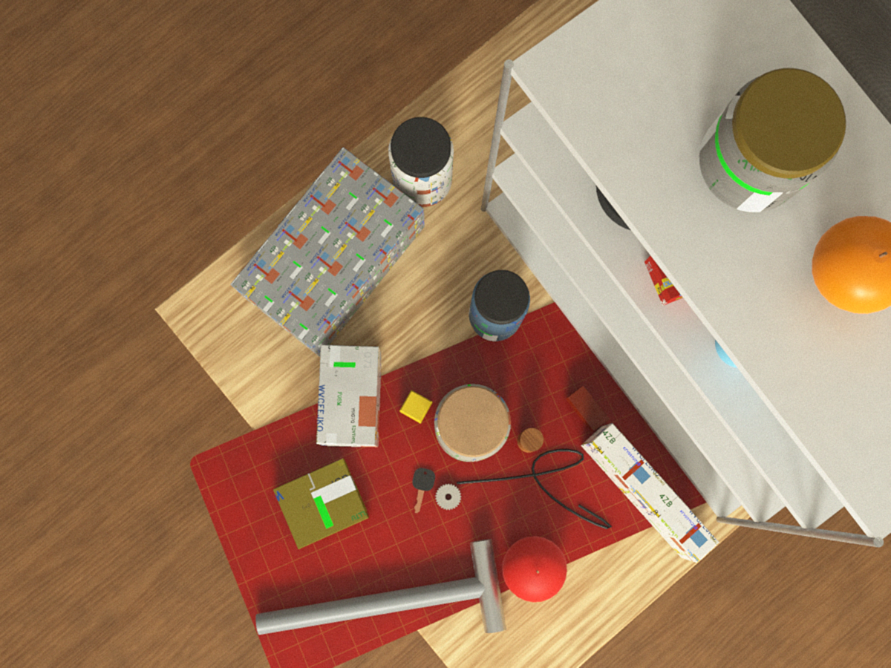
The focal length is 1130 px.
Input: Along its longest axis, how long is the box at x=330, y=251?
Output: Probably 8.5 inches.
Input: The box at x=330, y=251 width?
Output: I'd say 5.5 inches.
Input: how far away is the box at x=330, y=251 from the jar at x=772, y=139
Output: Around 25.5 inches, point to point.
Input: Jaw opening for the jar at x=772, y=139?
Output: Close to 3.4 inches.
